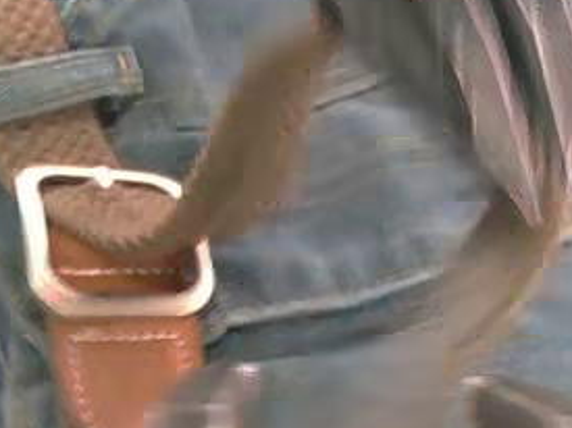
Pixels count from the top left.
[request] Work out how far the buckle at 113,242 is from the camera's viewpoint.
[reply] 18.2 centimetres from the camera.
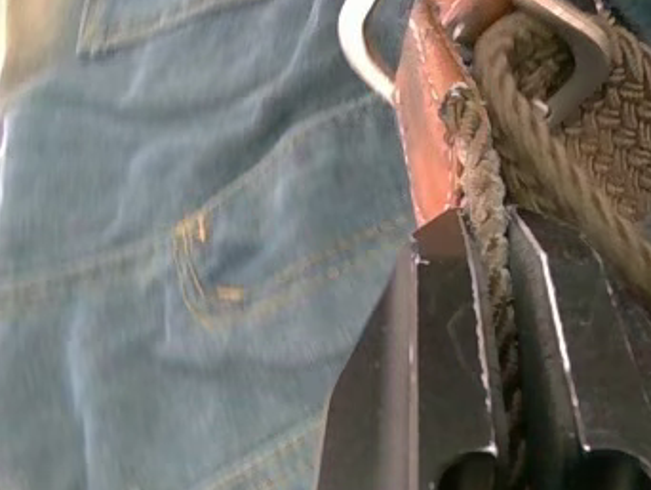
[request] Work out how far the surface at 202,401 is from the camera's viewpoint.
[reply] 20.8 centimetres from the camera.
